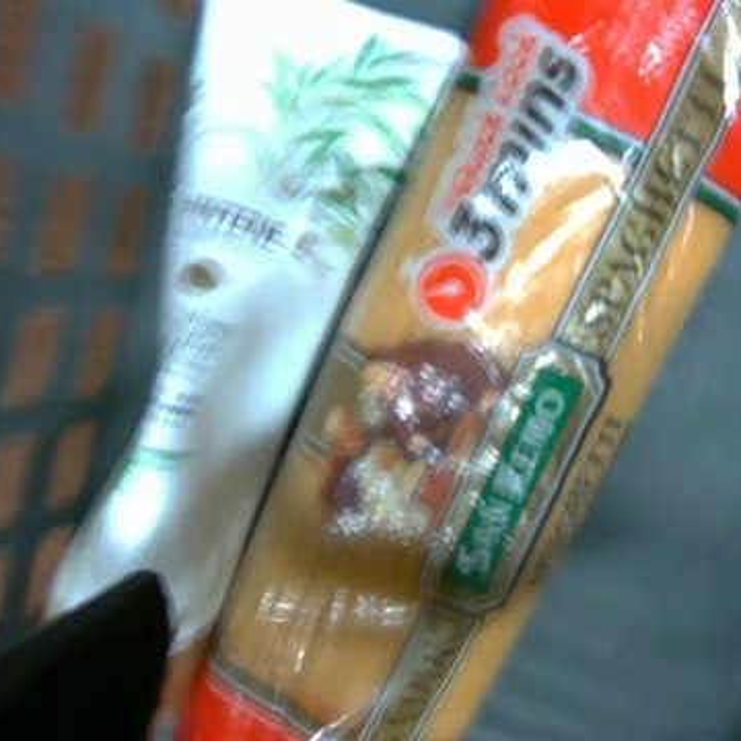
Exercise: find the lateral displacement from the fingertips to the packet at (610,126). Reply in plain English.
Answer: For the packet at (610,126): 3.8 cm right.
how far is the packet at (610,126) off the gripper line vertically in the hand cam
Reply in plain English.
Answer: It's 5.5 cm up.
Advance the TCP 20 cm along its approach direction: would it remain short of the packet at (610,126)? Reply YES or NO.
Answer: NO
